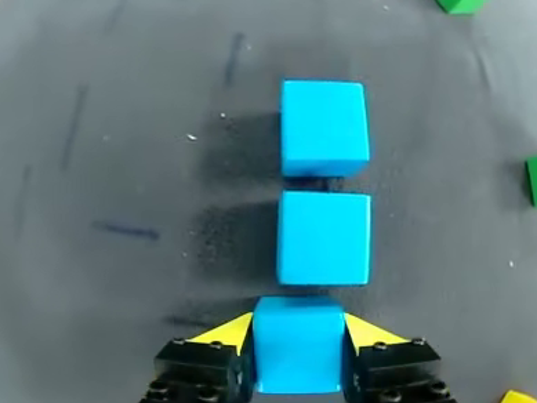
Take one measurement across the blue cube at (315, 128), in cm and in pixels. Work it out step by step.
Real size ≈ 2.9 cm
Opposite edges: (282, 128), (366, 128)
Apparent size = 366 - 282 = 84 px
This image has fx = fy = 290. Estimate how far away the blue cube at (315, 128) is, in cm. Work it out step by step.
Distance = focal length * real size / apparent size = 290 * 2.9 / 84 = 10.0 cm
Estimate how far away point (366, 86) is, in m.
0.13
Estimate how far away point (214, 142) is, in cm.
12.1
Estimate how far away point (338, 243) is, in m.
0.09
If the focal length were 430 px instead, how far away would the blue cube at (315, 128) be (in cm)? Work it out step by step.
Distance = focal length * real size / apparent size = 430 * 2.9 / 84 = 14.8 cm
